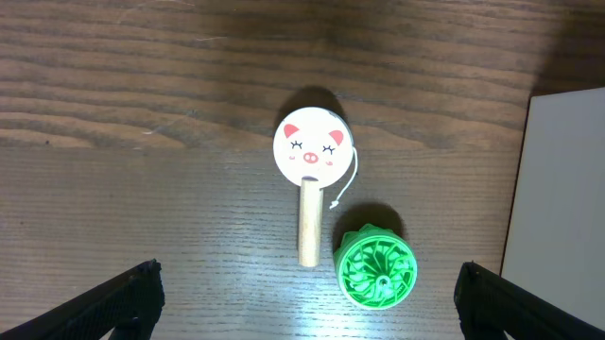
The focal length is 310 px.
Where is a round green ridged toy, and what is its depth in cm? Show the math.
Position in the image: (374, 260)
Edge pixels: (338, 283), (411, 250)
Size in pixels = sqrt((411 - 338)^2 + (283 - 250)^2) = 80 px
Actual size: about 5.0 cm
Distance = focal length * actual size / size in pixels = 310 * 5.0 / 80 = 19.4 cm
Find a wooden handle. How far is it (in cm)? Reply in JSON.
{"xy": [312, 193], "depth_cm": 19.1}
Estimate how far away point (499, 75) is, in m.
0.202
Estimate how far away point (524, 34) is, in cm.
19.9
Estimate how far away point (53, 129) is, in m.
0.201
